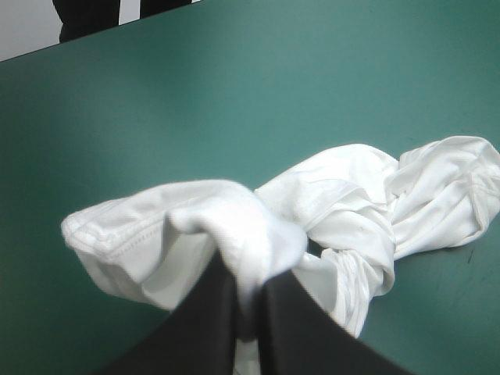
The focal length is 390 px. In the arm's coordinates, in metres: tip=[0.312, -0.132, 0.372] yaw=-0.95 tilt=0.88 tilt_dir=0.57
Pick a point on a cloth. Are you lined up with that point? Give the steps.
Cloth: pixel (373, 208)
Where the gripper would land if lowered straight down: (235, 350)
Gap right in the picture ≈ 0.149 m
Gap up in the picture ≈ 0.132 m
Picture right, in the arm's axes = (cos(yaw), sin(yaw)) = (cos(-0.95), sin(-0.95)) = (0.582, -0.813)
Picture up, in the arm's axes = (-sin(yaw), cos(yaw)) = (0.813, 0.582)
Move = gap right × picture right + gap up × picture up = 0.149 × (0.582, -0.813) + 0.132 × (0.813, 0.582) = (0.194, -0.044) m
Target = tip + move = (0.312, -0.132) + (0.194, -0.044) = (0.506, -0.176) m
Distance to move = √(0.194² + (-0.044)²) = 0.199 m
Lined up (within 0.02 m)? 0.199 ≥ 0.02, so no
